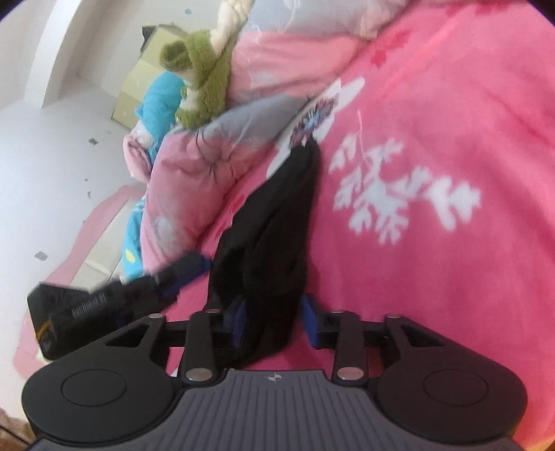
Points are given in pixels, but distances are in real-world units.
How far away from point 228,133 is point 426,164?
1.438ft

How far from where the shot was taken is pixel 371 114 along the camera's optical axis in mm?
232

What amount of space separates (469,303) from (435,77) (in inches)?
8.21

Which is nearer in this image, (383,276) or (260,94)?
(383,276)

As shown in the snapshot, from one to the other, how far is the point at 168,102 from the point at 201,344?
0.740 m

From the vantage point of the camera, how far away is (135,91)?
1.777m

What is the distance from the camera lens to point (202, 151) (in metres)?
0.523

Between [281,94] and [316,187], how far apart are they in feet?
0.983

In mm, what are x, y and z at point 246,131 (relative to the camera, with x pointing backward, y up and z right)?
(-484, 211, -58)

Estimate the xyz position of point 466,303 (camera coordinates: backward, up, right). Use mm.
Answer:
(-82, -27, 77)

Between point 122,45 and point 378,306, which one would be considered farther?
point 122,45

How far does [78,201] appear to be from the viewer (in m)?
1.364

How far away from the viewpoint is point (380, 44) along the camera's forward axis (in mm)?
344

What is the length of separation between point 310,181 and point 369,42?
0.401m

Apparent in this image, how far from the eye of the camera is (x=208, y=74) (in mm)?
439

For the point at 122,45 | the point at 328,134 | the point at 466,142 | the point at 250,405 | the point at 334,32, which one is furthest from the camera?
the point at 122,45

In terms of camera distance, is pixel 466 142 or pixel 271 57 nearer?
pixel 466 142

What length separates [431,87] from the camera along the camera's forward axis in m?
0.168

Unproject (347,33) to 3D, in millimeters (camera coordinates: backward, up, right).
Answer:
(-373, 396, 140)

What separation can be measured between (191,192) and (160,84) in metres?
0.375

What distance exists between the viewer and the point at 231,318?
0.095 meters

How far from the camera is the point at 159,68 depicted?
169.6cm

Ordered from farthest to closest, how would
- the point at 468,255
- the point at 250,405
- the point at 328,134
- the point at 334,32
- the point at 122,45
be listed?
the point at 122,45
the point at 334,32
the point at 328,134
the point at 468,255
the point at 250,405
